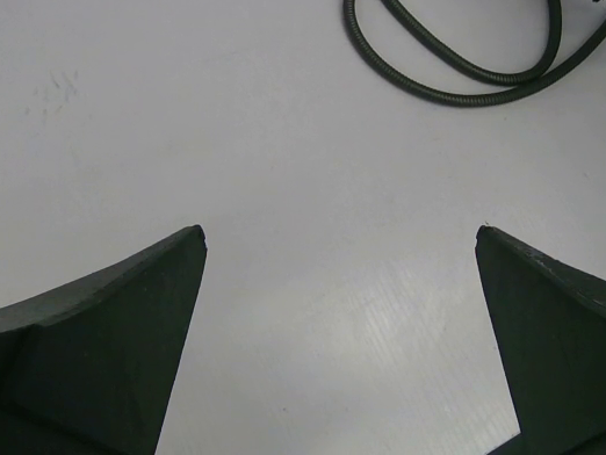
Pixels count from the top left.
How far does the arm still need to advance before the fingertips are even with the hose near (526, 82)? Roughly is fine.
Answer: Estimated 0.32 meters.
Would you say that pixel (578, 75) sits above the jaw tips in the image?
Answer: Yes.
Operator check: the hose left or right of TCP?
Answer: The answer is right.
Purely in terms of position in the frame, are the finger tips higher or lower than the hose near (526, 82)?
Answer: In the frame, the finger tips appear lower than the hose near (526, 82).
